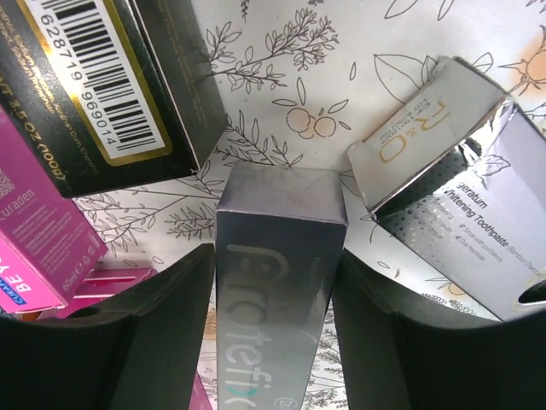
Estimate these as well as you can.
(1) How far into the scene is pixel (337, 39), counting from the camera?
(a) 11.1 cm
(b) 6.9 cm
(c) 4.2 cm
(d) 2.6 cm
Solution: a
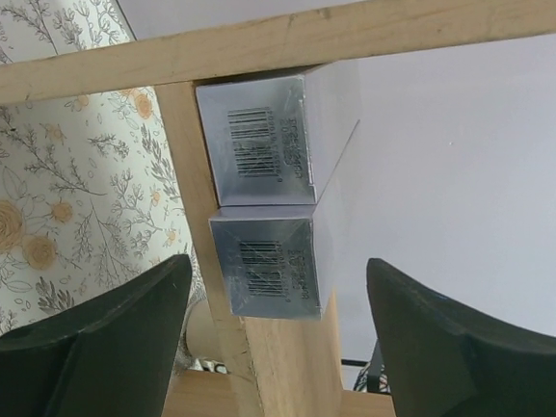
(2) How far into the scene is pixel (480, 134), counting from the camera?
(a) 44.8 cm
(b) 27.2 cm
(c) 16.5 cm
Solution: a
